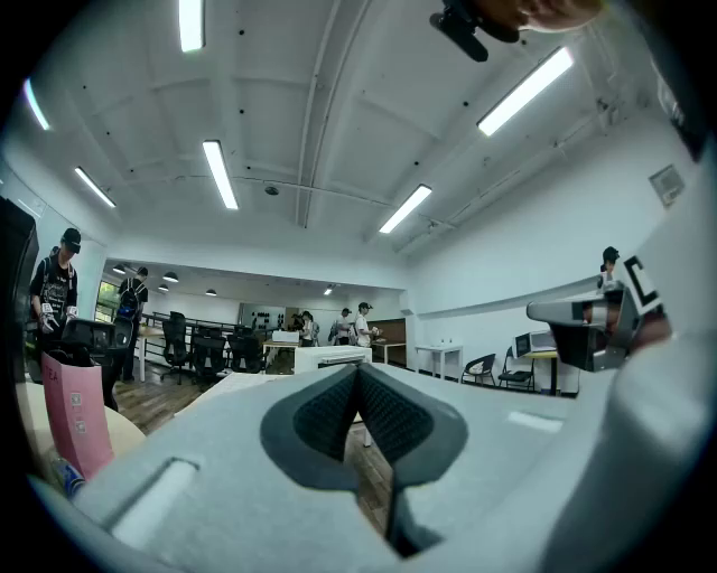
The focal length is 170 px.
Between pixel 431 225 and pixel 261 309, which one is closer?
pixel 431 225

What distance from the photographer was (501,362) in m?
2.088

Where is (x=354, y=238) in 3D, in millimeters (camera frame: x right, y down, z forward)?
(-73, -1096, 4116)

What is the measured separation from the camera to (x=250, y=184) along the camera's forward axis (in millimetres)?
2539

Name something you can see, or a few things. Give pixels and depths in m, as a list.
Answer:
- oven [326,358]: 0.862 m

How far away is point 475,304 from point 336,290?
469.1cm

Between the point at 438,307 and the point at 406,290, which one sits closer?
the point at 438,307

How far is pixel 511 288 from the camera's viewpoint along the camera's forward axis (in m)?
2.053

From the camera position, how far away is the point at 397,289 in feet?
13.994

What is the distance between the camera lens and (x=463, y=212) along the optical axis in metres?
2.611

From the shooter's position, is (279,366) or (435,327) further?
(279,366)

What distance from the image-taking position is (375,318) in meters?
6.159

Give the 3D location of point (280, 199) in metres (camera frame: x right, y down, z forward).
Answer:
(-1.541, -1.671, 3.018)

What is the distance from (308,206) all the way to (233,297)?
4.346 meters

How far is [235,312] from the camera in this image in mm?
5107

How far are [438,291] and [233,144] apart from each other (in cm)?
459.0

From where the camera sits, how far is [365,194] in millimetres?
2860

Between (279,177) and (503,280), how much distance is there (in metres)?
4.079
